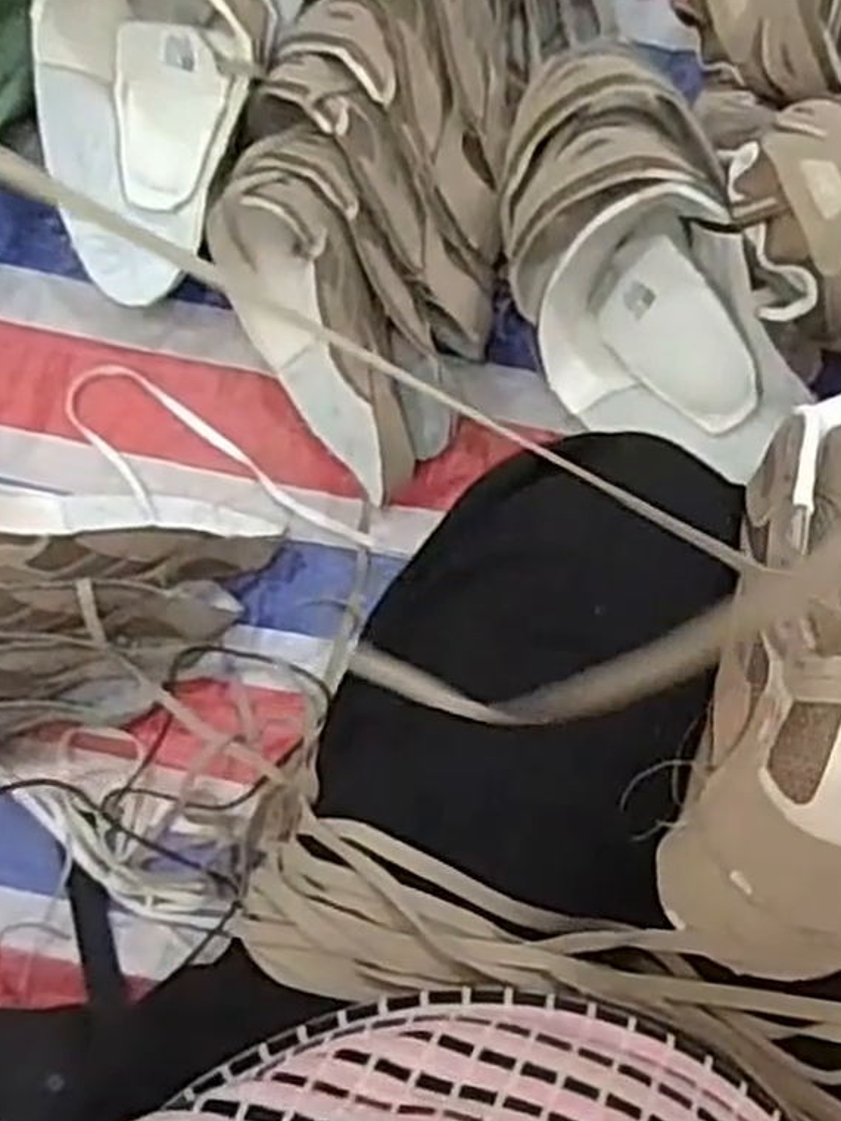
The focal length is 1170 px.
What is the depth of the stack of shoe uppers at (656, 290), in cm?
78.0
